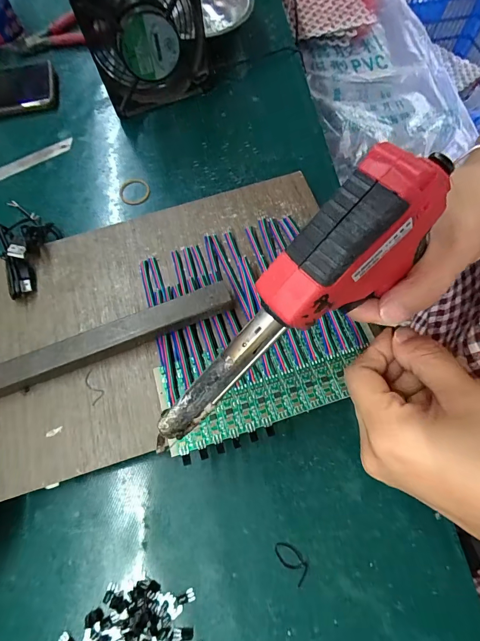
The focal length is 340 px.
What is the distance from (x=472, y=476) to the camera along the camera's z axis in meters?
0.143

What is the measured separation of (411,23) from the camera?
926 millimetres

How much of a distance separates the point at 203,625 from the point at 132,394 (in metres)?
0.159

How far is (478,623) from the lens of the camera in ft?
0.702

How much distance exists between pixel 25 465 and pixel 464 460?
26.6 cm

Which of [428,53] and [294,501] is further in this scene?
[428,53]

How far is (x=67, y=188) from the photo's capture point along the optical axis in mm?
370

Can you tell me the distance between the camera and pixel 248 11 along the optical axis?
0.428 meters

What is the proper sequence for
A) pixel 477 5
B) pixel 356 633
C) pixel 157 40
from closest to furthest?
pixel 356 633, pixel 157 40, pixel 477 5

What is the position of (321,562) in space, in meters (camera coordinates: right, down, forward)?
(0.056, 0.165, 0.234)

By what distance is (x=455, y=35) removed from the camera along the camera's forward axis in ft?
4.203

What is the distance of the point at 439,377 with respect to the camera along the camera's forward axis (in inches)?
6.83

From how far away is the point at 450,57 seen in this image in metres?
1.218

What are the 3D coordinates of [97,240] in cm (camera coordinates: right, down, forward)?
(-12.8, -7.2, 30.7)

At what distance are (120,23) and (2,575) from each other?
480 mm

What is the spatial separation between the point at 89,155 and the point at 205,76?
165 mm

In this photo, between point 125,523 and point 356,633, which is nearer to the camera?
point 356,633

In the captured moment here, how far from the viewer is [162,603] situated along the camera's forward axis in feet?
0.755

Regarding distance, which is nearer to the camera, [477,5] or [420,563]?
[420,563]

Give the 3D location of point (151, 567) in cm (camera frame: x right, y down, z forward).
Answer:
(-6.2, 17.2, 23.9)

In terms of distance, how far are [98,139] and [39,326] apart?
9.59 inches

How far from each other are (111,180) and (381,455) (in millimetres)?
365

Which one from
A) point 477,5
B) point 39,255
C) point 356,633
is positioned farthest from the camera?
point 477,5
